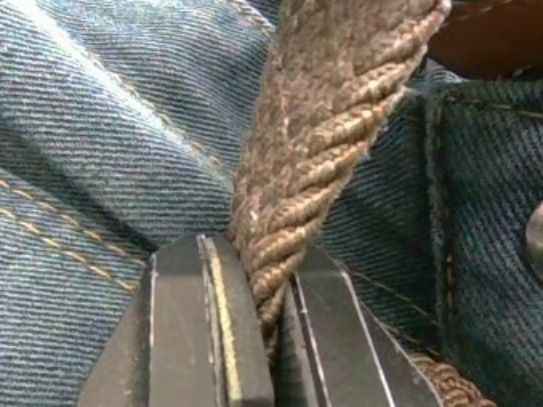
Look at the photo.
### Please determine how far apart the brown braid seen at (343, 77) and point (506, 82) are.
about 0.032 metres

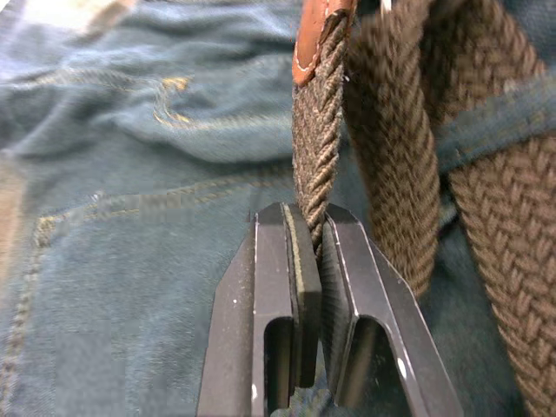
### Please determine how far apart the limp braided belt seen at (317, 166) and point (182, 228) are.
about 0.095 metres

